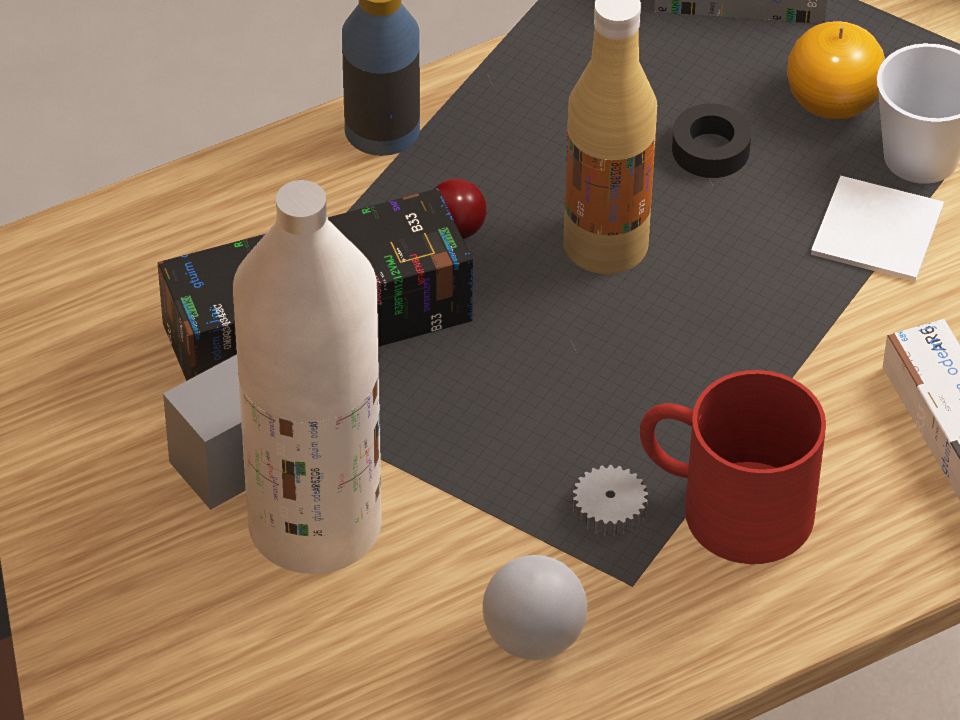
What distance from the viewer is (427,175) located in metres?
2.63

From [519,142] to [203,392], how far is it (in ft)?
1.21

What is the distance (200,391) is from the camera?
2409 millimetres

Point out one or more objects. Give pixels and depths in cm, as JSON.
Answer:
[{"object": "bottle", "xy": [610, 148], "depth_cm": 247.8}, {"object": "ball", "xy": [464, 205], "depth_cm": 256.3}]

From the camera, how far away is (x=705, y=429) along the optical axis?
2410 mm

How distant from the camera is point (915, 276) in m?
2.57

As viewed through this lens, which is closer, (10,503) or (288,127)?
(10,503)

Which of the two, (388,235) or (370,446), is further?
(388,235)

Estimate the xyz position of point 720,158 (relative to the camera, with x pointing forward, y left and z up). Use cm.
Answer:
(262.1, -17.1, 14.3)

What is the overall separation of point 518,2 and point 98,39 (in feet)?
1.46

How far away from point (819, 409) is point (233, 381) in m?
0.38

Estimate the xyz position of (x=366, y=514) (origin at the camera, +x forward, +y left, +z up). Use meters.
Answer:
(2.384, 0.073, -0.100)

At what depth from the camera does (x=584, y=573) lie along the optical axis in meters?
2.40

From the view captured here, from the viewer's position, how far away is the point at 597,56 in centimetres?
244.1

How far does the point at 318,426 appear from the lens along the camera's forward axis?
2289mm

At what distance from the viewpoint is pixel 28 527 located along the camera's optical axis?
2426mm

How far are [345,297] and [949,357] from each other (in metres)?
0.47
